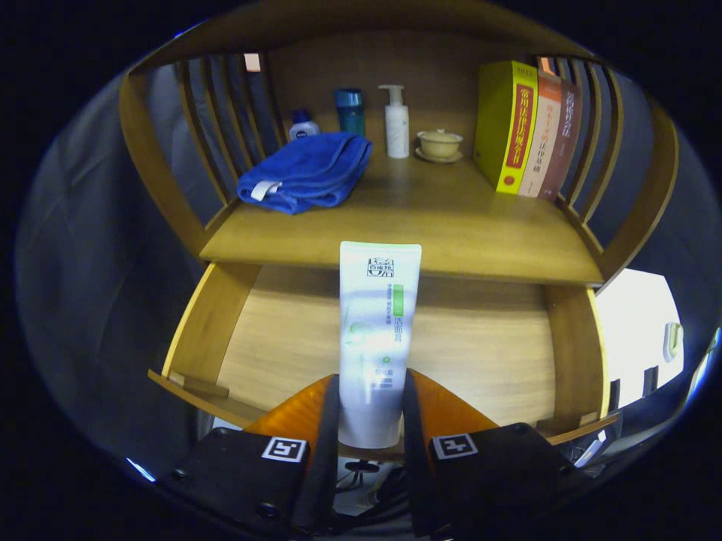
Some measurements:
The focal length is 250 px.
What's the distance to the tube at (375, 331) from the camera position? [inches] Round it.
Depth: 5 inches.
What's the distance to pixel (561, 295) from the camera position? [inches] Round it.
Depth: 11 inches.
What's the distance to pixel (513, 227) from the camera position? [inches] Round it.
Depth: 11 inches.
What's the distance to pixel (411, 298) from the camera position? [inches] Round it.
Depth: 5 inches.
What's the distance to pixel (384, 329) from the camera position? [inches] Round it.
Depth: 5 inches.
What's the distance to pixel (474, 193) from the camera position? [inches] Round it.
Depth: 13 inches.
